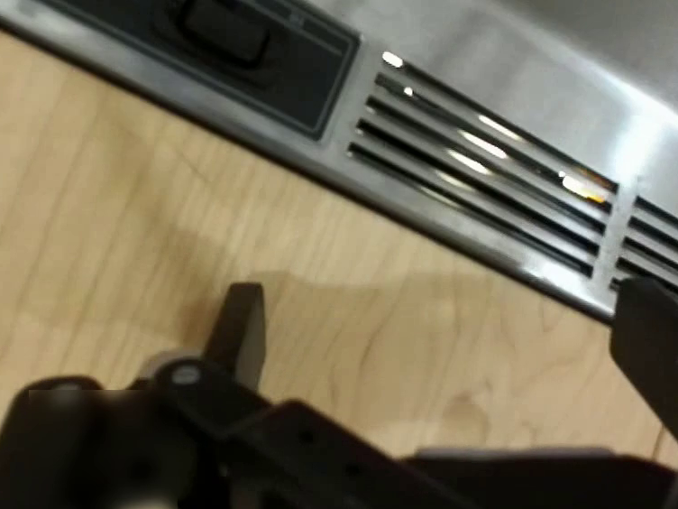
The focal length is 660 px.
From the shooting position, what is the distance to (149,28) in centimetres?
14.9

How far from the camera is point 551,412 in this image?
187mm

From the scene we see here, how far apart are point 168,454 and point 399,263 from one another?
0.263 feet

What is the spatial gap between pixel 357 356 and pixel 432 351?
0.021m

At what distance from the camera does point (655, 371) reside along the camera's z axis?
0.482ft

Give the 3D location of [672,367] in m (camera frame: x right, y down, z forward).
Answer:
(0.068, 0.023, 0.139)

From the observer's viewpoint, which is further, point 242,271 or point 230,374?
point 242,271

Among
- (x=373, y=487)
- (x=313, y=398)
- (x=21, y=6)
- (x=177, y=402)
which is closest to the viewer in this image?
(x=373, y=487)

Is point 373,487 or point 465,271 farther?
point 465,271

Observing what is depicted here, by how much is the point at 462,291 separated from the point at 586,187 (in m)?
0.050

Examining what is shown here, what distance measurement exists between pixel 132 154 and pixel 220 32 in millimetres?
35

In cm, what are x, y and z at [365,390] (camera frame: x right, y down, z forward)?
(0.7, 3.4, 16.8)

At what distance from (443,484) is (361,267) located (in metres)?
0.085

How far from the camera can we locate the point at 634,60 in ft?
0.611

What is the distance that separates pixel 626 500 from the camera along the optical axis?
9.0 centimetres

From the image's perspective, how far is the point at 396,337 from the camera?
171 millimetres

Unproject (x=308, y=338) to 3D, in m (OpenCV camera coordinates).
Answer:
(-0.008, 0.021, 0.163)

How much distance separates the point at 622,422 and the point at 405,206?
9.2 centimetres

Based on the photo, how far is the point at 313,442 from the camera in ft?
0.297

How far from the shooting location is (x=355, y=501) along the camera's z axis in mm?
80

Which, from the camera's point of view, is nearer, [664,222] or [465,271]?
[465,271]

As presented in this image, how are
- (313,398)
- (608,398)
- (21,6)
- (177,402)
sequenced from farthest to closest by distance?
(608,398), (313,398), (21,6), (177,402)

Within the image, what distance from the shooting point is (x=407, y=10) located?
0.171 m
